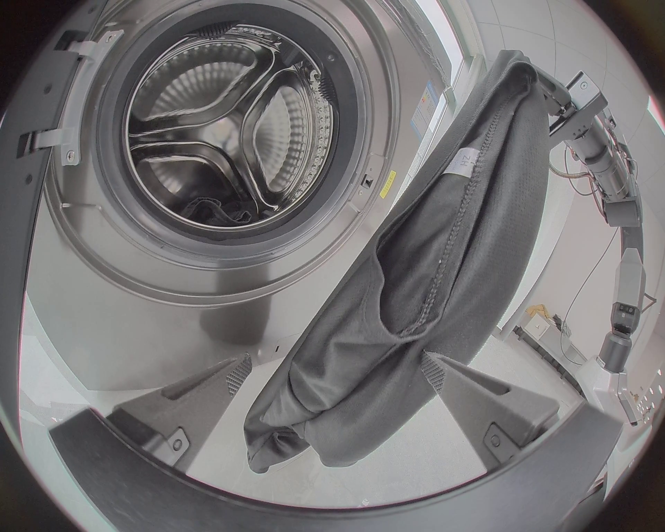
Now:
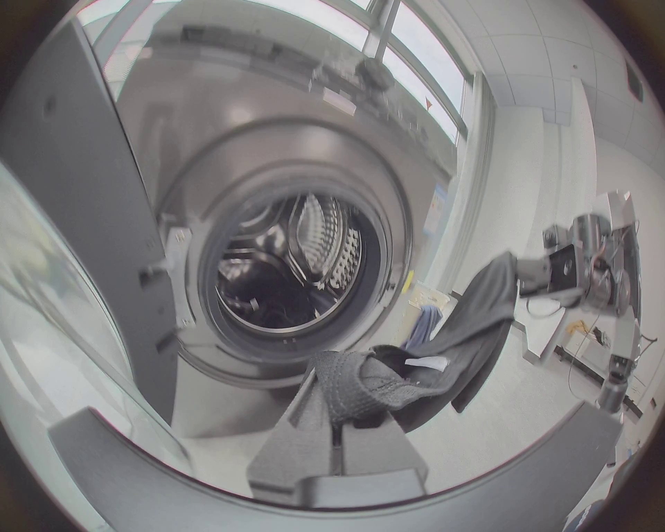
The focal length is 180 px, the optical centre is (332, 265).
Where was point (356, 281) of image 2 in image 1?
[323, 169]
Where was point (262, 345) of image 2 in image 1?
[173, 231]
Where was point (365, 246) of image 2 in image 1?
[338, 122]
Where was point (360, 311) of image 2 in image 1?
[323, 204]
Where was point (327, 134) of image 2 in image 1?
out of view
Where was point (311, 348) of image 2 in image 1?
[247, 248]
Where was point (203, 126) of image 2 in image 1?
out of view
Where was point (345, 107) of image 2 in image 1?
out of view
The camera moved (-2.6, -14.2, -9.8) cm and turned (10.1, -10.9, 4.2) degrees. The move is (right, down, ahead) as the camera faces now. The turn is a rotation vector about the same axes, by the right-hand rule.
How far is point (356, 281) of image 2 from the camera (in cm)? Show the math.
Same point in image 1: (323, 169)
Lens distortion: small
Without the rotation = (323, 169) rotated by (-10.1, 10.9, -4.2) degrees = (351, 206)
Disparity in y = 206 - 281 = -75 px
Pixels from centre = 206 - 265 = -59 px
Depth = (focal length * move down - pixels from centre * move ahead) / disparity = (180 * (-14.2) - (-59) * (-9.8)) / (-75) = (-2556 - 578.2) / (-75) = -3134.2 / (-75) = 41.8 cm
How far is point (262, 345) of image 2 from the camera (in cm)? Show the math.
Same point in image 1: (173, 231)
Lens distortion: too large to triangulate
Depth ~ 30.2 cm
